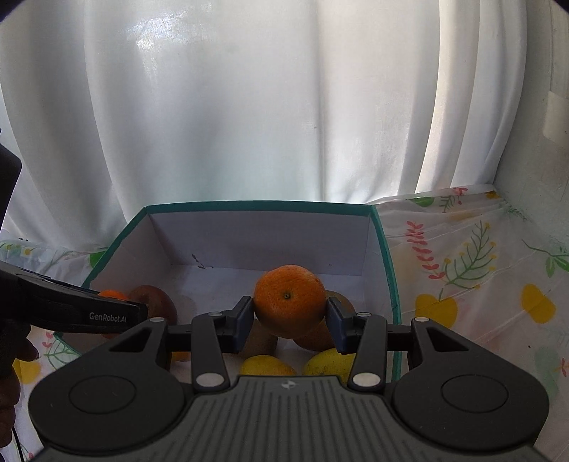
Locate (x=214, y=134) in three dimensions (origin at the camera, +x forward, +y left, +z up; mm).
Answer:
(321, 97, 138)

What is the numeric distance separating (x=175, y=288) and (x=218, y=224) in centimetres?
11.4

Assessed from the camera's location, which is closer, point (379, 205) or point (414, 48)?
point (414, 48)

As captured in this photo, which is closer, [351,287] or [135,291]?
[135,291]

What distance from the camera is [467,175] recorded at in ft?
1.44

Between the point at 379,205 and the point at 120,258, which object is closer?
the point at 120,258

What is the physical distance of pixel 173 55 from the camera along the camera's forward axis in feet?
0.77

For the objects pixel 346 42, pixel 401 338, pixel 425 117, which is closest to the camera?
pixel 401 338

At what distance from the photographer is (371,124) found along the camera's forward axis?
0.34m

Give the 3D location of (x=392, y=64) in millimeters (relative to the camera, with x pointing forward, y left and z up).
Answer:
(280, -141, 235)

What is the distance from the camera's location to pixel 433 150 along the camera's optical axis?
1.255ft

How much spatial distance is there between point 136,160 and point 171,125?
69 millimetres

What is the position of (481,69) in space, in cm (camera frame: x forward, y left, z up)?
(28.3, -32.4, 28.5)

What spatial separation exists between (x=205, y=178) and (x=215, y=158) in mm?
36

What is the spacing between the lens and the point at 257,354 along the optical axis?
0.769 ft

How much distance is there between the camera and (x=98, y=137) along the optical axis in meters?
0.28

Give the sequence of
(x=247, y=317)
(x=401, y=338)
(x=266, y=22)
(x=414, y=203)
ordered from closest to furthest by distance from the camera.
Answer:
(x=401, y=338) < (x=247, y=317) < (x=266, y=22) < (x=414, y=203)

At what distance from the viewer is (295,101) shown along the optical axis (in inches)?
12.14

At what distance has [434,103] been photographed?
32.0 centimetres

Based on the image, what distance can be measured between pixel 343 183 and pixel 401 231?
0.12 metres

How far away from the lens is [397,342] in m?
0.09

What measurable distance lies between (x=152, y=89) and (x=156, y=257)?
0.739 feet

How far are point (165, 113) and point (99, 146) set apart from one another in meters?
0.11
